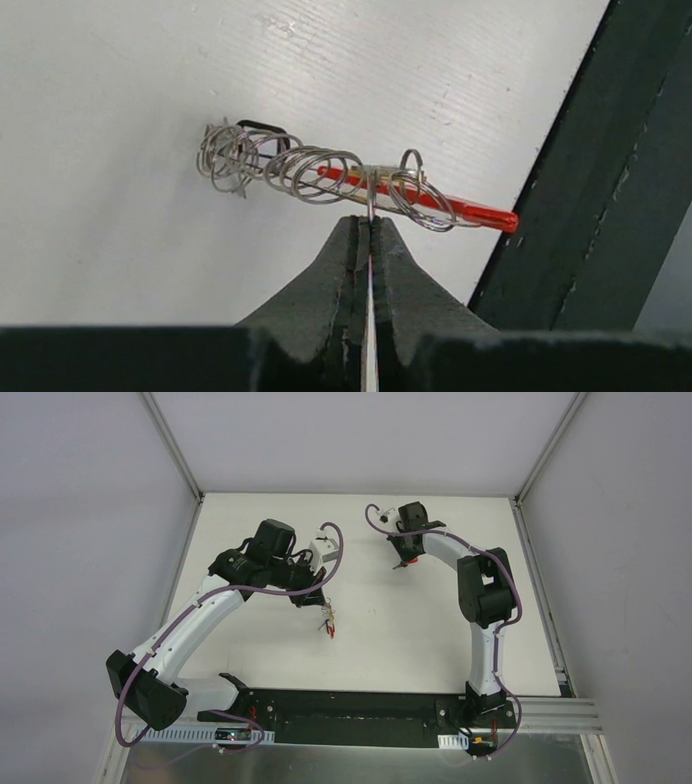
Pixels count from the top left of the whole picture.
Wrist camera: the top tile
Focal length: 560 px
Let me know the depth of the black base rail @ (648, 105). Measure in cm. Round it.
Maybe 40 cm.
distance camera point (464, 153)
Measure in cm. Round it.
Roughly 38 cm from the viewpoint.
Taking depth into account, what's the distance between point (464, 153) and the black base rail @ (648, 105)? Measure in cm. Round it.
Roughly 15 cm in a straight line.
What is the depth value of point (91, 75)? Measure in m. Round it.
About 0.33 m from the camera.
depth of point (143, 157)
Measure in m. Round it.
Its depth is about 0.34 m.
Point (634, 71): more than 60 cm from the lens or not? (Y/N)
N.
